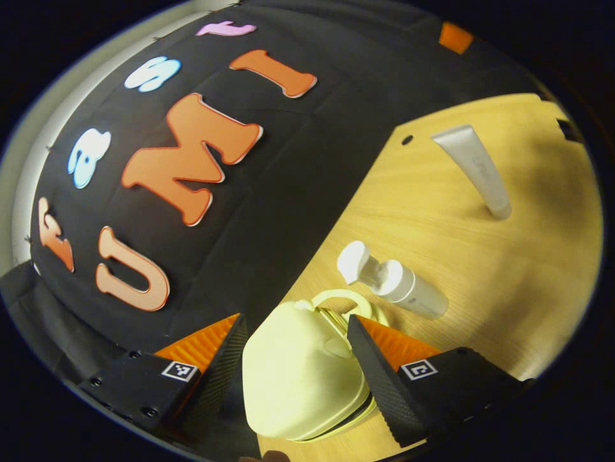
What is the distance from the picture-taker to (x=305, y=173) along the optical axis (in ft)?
2.061

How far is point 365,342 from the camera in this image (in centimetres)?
10.0

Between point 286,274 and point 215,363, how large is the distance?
68.1cm

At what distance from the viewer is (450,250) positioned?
0.327 metres

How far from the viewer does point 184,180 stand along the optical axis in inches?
19.18

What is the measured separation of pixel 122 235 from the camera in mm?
461

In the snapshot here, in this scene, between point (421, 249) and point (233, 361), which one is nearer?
point (233, 361)

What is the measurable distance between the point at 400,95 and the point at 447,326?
3.157 ft

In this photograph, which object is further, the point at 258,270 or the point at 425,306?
the point at 258,270

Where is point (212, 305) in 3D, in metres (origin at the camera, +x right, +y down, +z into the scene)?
(-0.353, 0.315, 0.662)

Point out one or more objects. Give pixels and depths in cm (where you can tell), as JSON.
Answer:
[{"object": "white pump bottle", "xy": [398, 287], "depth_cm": 21.9}, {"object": "silver-white tube", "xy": [472, 168]}, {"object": "small cream suitcase", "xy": [299, 375]}]

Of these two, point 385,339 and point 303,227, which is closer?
point 385,339

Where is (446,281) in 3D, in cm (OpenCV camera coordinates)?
(25.2, 10.0, 29.9)

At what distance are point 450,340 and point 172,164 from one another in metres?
0.770

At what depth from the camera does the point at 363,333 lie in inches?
4.23

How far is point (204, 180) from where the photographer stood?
0.509 metres

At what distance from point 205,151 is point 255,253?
40.2 cm

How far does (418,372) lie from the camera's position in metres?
0.057
